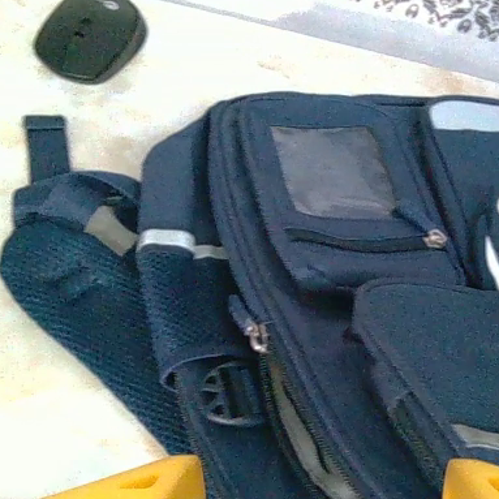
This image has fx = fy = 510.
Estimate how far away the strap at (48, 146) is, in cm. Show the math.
Actual size ≈ 2.3 cm
Edges: (29, 149), (66, 145)
Apparent size = √((66 − 29)² + (149 − 145)²) = 37 px
Distance = focal length × actual size ÷ apparent size = 510 × 2.3 ÷ 37 = 31.7 cm
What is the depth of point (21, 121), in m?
0.344
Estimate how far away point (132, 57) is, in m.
0.402
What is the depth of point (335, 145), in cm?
35.0
